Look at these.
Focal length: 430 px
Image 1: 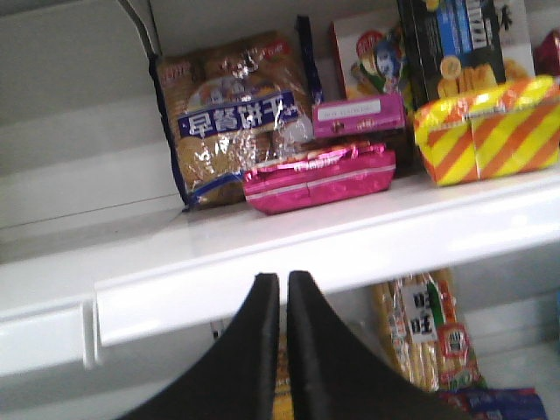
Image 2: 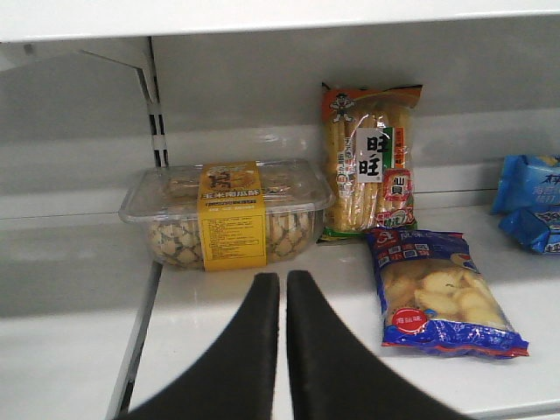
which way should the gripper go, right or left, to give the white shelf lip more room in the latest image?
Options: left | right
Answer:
right
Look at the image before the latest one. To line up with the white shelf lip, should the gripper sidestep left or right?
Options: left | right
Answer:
right
